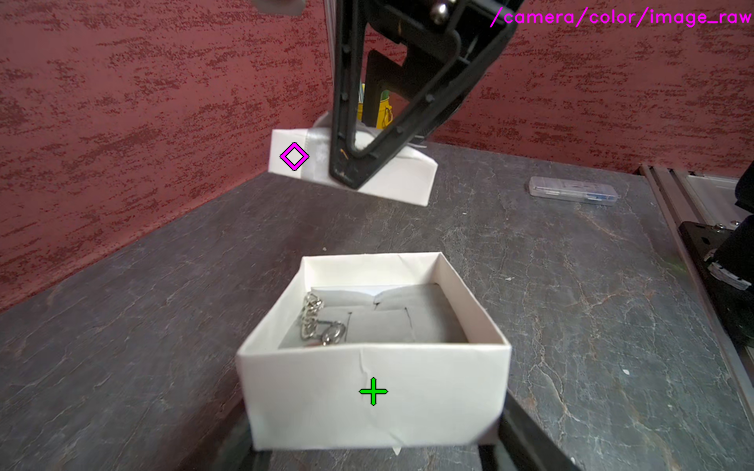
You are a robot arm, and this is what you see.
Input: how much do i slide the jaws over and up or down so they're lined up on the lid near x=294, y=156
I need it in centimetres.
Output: 3.9 left, 6.1 up
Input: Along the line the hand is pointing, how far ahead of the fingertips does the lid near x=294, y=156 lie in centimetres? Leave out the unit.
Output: 6.8
